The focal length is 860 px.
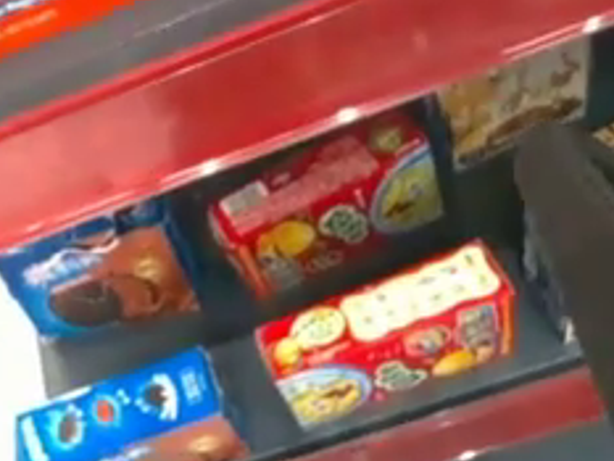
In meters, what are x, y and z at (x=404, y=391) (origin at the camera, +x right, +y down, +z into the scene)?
(0.059, 0.102, 0.588)

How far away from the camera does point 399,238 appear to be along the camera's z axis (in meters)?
0.62

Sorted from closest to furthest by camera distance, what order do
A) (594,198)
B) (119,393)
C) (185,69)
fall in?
(594,198) < (185,69) < (119,393)

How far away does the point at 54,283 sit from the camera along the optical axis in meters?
0.56

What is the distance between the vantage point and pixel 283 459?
1.890ft

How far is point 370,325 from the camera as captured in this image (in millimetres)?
533

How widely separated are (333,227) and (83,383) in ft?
0.66

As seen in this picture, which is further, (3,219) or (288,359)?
(288,359)

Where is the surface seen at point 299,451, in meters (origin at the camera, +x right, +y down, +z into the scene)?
(-0.007, 0.141, 0.576)

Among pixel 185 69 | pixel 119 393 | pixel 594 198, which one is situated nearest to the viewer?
pixel 594 198

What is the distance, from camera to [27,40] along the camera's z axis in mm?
236

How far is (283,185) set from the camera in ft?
1.85

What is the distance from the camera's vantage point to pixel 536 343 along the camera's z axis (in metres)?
0.59

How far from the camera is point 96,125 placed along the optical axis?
0.761ft

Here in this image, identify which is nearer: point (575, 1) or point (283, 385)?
point (575, 1)

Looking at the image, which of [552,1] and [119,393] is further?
[119,393]

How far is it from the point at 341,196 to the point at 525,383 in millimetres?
164

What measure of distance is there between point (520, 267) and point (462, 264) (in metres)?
0.07

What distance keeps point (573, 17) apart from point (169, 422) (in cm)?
35.1

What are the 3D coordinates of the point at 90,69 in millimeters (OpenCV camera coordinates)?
(-59, -44, 231)

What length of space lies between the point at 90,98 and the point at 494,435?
0.46 metres

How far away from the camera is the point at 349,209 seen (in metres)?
0.58
